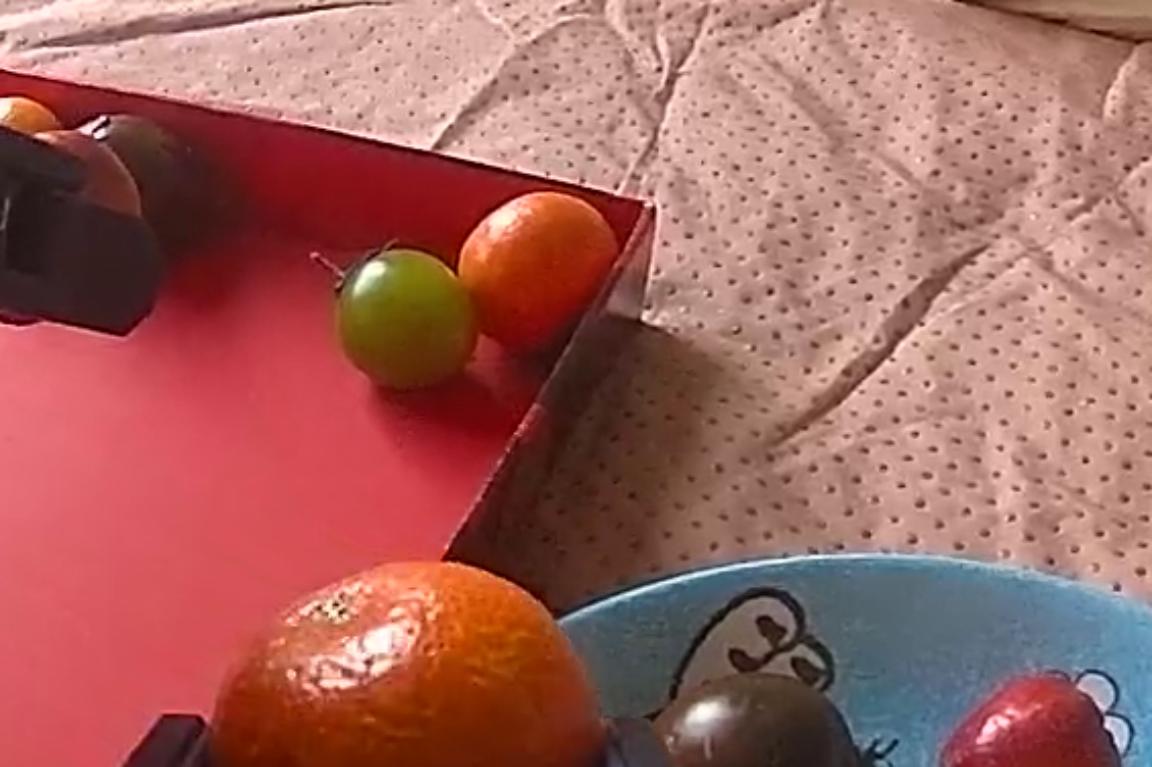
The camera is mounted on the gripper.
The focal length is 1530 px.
Query: Someone ordered these by distance from the lens, farthest first: the red fruit at (1036, 753), then the green tomato at (402, 311). Is that wrong or correct?
[a] correct
[b] wrong
Result: b
Query: If paint floods the photo upward from the bottom, does the red fruit at (1036, 753) stay clear of it longer than the green tomato at (402, 311)?
[a] no
[b] yes
Result: a
Query: If a tape measure were stretched from the red fruit at (1036, 753) to the green tomato at (402, 311), which way would it unroll in the image, right or left?
[a] left
[b] right
Result: a
Query: From this camera angle, which side of the red fruit at (1036, 753) should you avoid searching to find the green tomato at (402, 311): left or right?
[a] left
[b] right
Result: b
